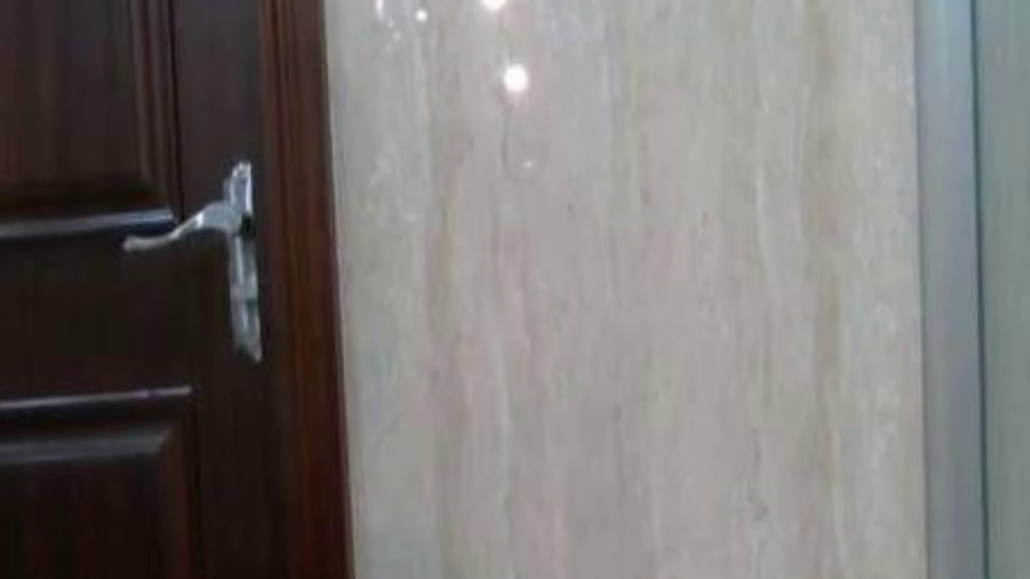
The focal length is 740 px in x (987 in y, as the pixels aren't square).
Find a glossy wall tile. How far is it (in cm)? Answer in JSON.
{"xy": [618, 62], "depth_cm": 63.8}
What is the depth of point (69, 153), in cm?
75.2
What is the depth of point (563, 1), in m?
0.638
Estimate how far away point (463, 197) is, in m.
0.645
